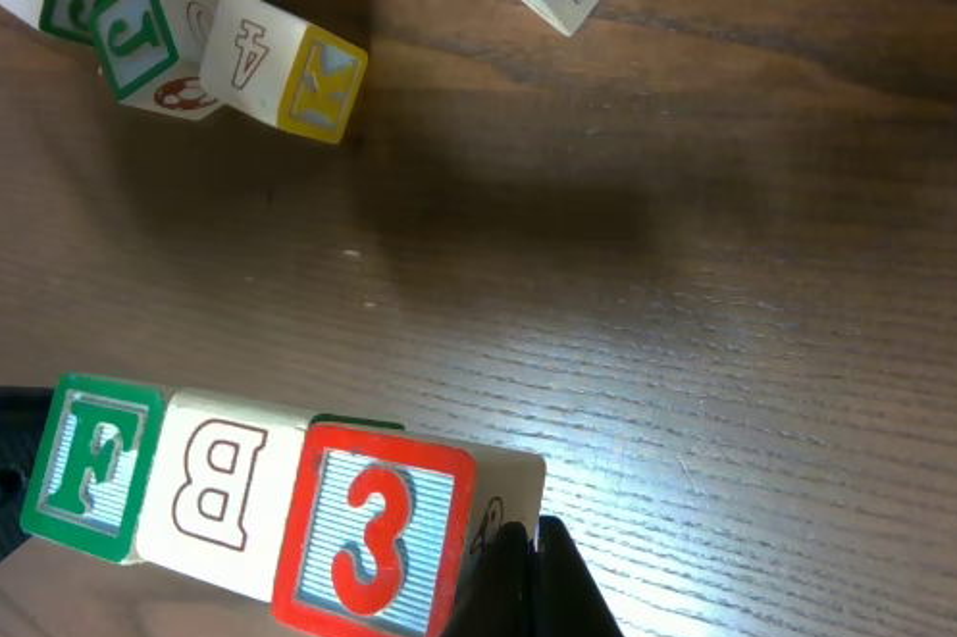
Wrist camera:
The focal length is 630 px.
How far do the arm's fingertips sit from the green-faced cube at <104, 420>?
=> 78 millimeters
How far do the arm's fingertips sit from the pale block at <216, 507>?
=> 48 millimeters
